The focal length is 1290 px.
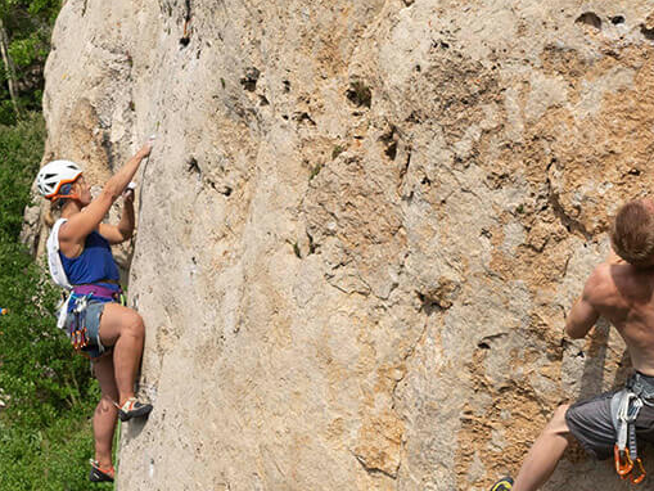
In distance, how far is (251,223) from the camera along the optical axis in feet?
26.8

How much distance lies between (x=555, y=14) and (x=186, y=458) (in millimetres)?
3841

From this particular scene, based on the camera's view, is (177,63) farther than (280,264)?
Yes

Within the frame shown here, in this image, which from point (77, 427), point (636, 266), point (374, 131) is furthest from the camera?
point (77, 427)

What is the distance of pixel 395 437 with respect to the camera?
24.0ft

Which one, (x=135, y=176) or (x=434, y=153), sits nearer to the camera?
(x=434, y=153)

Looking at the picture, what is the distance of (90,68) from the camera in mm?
17105

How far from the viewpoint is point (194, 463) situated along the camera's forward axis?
847 cm

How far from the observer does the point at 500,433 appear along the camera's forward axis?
6.91m

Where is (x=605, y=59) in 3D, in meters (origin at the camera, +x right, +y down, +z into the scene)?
(1.31, -0.88, 6.46)

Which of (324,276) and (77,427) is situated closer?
(324,276)

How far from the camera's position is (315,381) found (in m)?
7.61

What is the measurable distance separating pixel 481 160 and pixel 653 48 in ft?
3.24

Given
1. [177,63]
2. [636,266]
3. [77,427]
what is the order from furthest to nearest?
1. [77,427]
2. [177,63]
3. [636,266]

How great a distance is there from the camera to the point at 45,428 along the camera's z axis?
24627 mm

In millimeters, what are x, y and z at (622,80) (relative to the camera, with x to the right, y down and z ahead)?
(1382, -782, 6431)

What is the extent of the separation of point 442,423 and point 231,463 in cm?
167

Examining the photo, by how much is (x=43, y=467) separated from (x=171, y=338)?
43.5 ft

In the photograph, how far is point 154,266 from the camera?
951 centimetres

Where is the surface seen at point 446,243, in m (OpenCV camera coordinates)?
(0.61, -0.01, 6.98)

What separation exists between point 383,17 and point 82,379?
1990 cm

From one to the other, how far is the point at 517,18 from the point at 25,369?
20165 millimetres

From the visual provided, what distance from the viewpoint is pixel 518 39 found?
21.8ft
